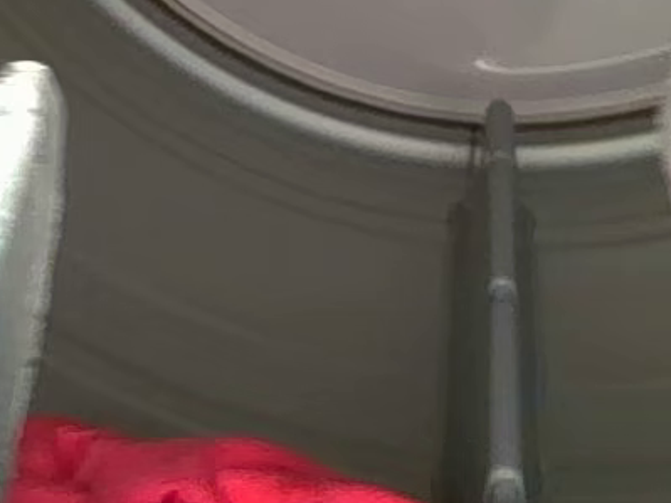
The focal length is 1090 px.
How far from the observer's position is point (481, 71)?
2.196 ft

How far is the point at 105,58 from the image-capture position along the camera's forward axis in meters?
0.633

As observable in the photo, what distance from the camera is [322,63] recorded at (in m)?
0.672

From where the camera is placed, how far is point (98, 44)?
63.3 cm
